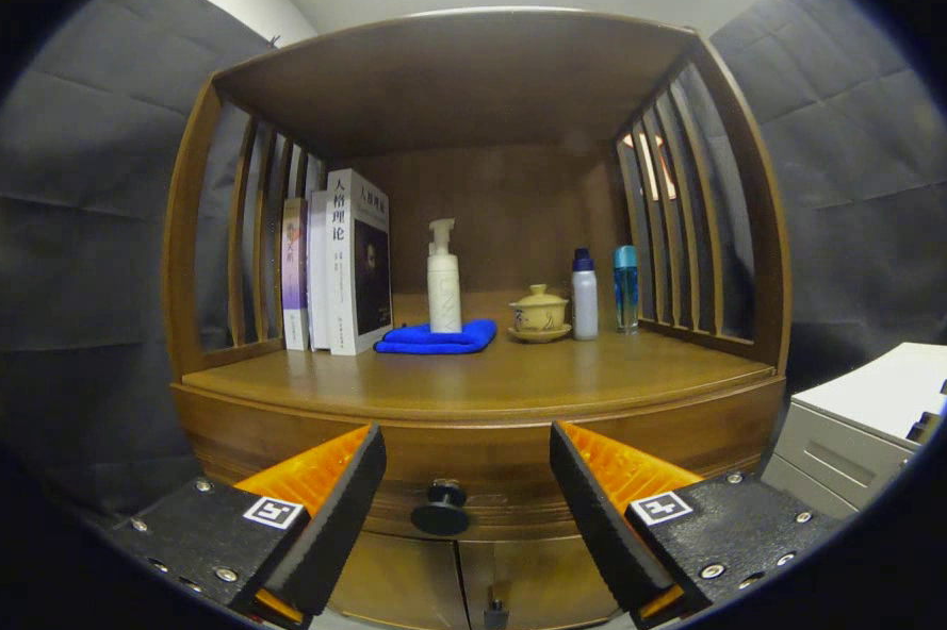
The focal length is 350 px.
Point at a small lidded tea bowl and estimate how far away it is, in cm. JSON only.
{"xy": [538, 314], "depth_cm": 44.4}
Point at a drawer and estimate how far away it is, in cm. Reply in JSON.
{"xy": [474, 464], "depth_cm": 20.1}
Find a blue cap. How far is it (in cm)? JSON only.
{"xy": [584, 262], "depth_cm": 44.9}
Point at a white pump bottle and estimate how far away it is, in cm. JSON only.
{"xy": [443, 279], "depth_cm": 46.6}
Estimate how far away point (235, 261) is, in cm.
35.1
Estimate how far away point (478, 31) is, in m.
0.25
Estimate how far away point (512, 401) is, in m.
0.23
